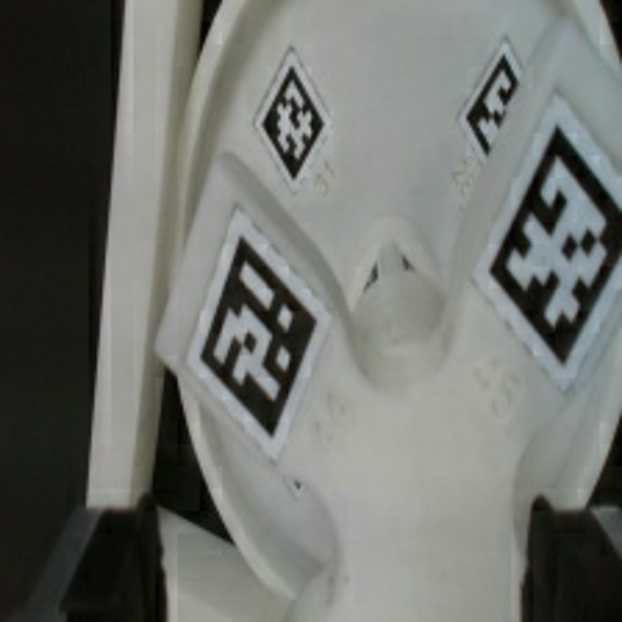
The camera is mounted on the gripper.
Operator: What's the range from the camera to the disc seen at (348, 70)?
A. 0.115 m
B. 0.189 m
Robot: B
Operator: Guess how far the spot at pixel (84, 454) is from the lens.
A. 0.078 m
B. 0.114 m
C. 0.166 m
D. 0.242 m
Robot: D
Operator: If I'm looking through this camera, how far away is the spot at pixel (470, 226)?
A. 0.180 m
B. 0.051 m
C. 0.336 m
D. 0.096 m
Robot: D
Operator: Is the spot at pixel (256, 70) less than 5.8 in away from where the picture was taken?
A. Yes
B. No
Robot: B
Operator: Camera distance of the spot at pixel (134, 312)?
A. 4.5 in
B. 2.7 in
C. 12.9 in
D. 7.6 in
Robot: D
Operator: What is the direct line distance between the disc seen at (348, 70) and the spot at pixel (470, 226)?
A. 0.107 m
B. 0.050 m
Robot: A
